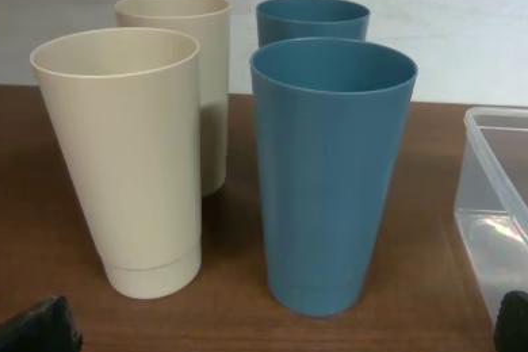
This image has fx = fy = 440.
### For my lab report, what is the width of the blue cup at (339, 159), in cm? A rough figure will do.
7 centimeters.

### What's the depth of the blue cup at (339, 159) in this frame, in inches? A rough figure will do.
9 inches.

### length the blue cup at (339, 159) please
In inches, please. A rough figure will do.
7 inches.

